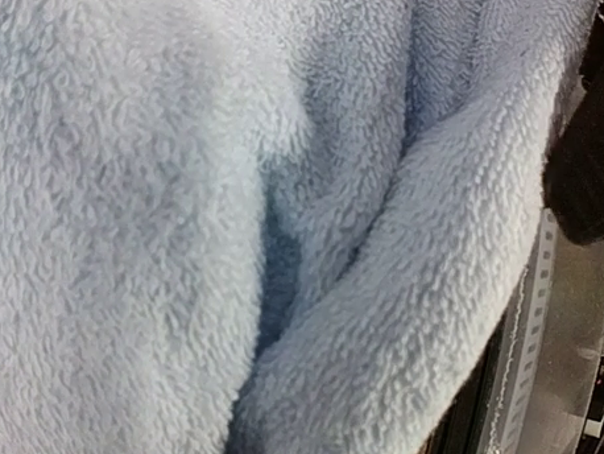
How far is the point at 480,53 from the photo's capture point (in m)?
0.09

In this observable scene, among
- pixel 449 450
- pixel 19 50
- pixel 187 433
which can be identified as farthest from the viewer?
pixel 449 450

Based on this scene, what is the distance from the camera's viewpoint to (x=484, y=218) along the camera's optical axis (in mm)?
71

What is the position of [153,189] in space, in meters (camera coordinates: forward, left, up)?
(0.064, 0.022, 0.006)

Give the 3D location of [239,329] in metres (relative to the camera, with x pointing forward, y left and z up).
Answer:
(0.075, 0.011, -0.017)

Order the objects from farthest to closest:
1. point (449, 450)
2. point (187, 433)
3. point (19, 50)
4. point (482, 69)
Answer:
point (449, 450) > point (482, 69) > point (187, 433) > point (19, 50)

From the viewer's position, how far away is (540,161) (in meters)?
0.07

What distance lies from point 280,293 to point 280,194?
0.02 m

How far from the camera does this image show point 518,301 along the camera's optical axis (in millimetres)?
203

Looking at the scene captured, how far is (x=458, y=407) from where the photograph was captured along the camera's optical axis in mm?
179

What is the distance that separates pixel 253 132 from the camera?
79mm

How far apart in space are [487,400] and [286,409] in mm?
170

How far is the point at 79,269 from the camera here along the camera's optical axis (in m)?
0.06

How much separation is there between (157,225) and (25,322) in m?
0.02

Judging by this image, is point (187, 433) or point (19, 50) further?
point (187, 433)

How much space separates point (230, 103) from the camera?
73 mm

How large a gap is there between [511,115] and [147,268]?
68 millimetres

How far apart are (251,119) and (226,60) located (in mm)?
11

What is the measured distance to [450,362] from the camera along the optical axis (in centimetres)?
6.8

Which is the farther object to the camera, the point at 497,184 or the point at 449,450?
the point at 449,450

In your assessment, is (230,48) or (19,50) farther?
(230,48)

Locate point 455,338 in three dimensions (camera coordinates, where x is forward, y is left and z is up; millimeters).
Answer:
(68, -25, -17)

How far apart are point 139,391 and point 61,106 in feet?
0.14
